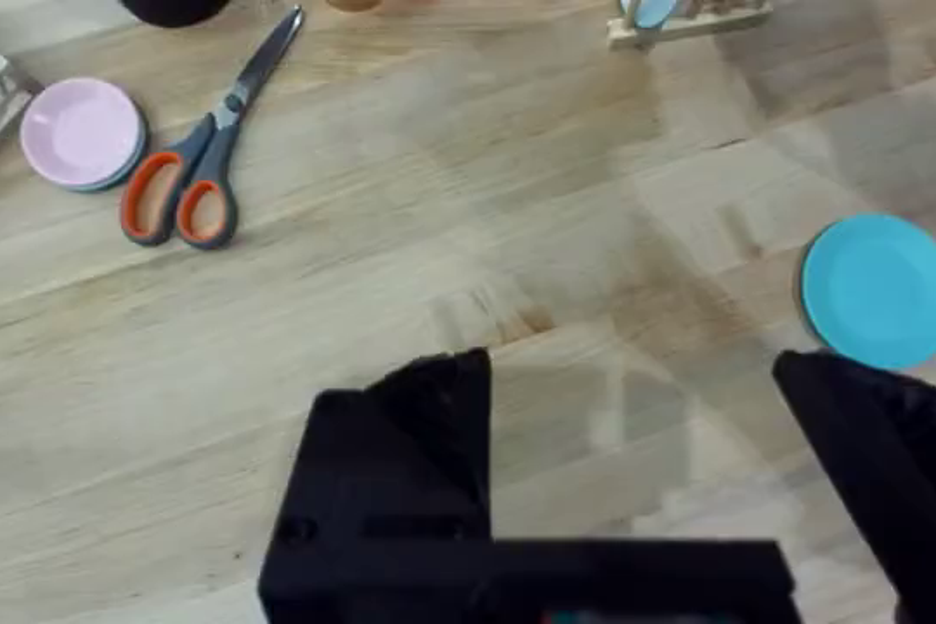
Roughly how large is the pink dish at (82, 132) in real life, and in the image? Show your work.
True size ≈ 8.5 cm
Edge pixels: (37, 96), (130, 171)
Size in the image = √((130 − 37)² + (171 − 96)²) = 119 px
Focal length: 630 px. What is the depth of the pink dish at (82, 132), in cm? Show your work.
Depth = focal length × true size ÷ size in the image = 630 × 8.5 ÷ 119 = 45.0 cm
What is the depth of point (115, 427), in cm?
42.5
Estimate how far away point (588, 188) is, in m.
0.467
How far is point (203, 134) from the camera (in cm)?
45.1
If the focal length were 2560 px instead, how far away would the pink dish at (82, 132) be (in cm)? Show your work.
Depth = focal length × true size ÷ size in the image = 2560 × 8.5 ÷ 119 = 182.9 cm
